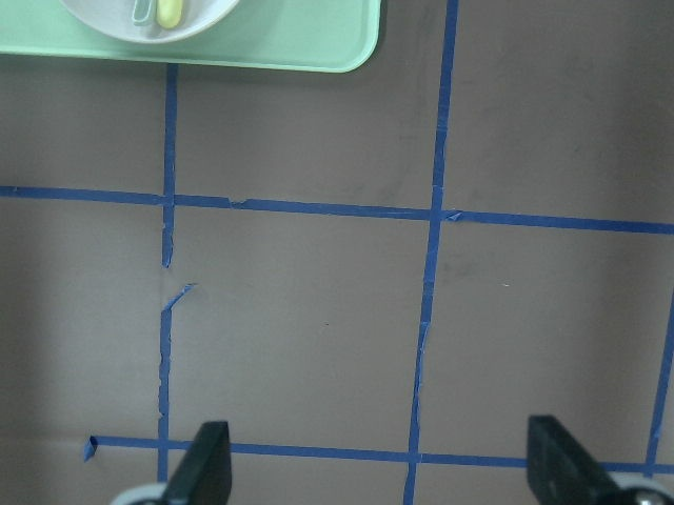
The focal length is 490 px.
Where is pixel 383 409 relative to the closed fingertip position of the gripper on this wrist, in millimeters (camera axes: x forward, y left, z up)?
(316, -32, -94)

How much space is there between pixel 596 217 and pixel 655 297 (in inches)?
3.87

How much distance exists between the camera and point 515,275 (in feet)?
1.503

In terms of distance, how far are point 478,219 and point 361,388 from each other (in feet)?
0.641

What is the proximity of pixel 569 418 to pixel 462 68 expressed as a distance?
0.349 m

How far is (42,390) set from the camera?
47.0 cm

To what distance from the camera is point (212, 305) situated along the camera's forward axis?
1.508ft

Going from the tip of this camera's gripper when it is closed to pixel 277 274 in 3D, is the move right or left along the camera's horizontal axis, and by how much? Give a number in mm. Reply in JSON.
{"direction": "left", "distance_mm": 69}

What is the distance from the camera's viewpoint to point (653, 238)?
0.454 metres

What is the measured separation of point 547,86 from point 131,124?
0.371 meters

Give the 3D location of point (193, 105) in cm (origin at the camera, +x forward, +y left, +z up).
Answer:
(43.4, 12.9, 13.2)

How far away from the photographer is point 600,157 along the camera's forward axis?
0.443 meters

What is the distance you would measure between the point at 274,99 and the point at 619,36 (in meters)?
0.309

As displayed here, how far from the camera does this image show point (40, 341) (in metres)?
0.463

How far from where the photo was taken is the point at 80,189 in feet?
1.453

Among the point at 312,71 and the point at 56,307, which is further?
the point at 56,307

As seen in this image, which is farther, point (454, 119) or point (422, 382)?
point (422, 382)

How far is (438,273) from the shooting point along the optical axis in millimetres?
457

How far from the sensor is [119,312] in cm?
46.0

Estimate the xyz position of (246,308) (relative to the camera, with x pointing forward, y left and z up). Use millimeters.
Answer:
(461, 86, -52)

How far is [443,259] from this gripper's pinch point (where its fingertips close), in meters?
0.312

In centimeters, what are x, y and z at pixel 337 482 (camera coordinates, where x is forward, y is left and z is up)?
(48.7, 0.1, -22.8)

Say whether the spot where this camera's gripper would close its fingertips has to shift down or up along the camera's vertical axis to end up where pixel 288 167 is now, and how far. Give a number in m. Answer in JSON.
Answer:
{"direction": "up", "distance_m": 0.136}

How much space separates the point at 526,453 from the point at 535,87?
350 mm
